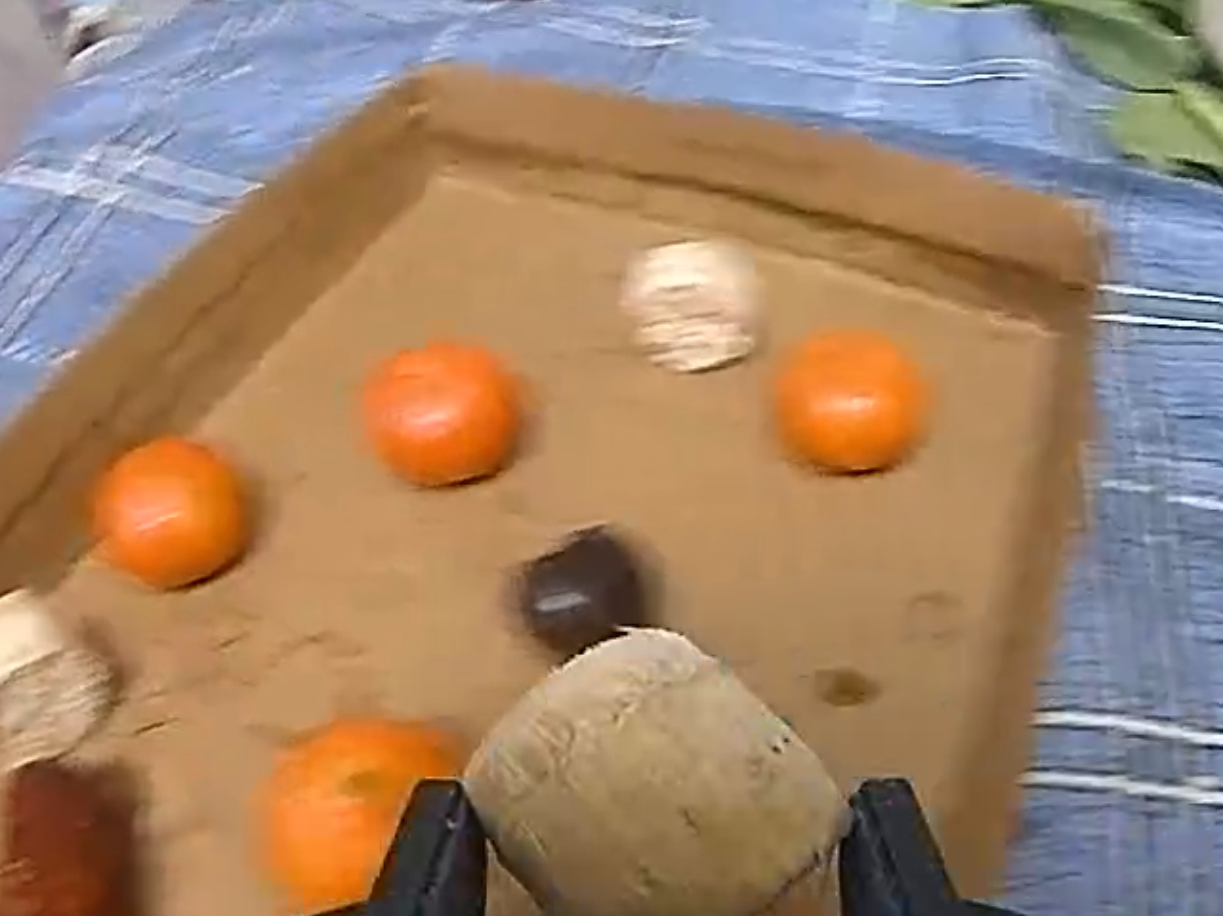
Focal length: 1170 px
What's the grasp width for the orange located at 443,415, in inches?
Just about 1.4 in.

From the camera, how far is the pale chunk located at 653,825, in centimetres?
Depth: 10.3 cm.

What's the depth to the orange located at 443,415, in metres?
Roughly 0.244 m from the viewpoint.

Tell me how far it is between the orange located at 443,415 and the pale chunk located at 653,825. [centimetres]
Best guess: 15.5 cm.

